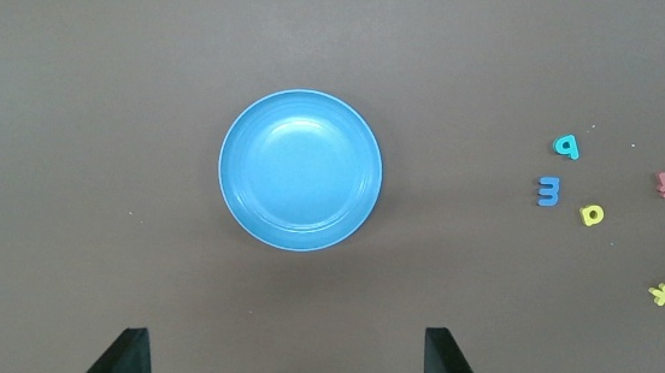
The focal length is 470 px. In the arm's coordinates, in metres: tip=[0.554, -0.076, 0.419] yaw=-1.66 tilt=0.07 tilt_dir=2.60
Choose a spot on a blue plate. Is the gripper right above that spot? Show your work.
Blue plate: pixel (300, 170)
Where the gripper would land: (320, 161)
Offset right in the picture: about -0.024 m
Offset up in the picture: about -0.010 m
Picture right, in the arm's axes = (cos(yaw), sin(yaw)) = (cos(-1.66), sin(-1.66)) = (-0.089, -0.996)
Picture up, in the arm's axes = (-sin(yaw), cos(yaw)) = (0.996, -0.089)
Move = offset right * picture right + offset up * picture up = -0.024 * (-0.089, -0.996) + (-0.010) * (0.996, -0.089) = (-0.008, 0.025) m
New position = tip + move = (0.554, -0.076) + (-0.008, 0.025) = (0.546, -0.051) m
Distance to move = sqrt((-0.008)^2 + 0.025^2) = 0.026 m
Lined up (within 0.02 m)? 0.026 >= 0.02, so no
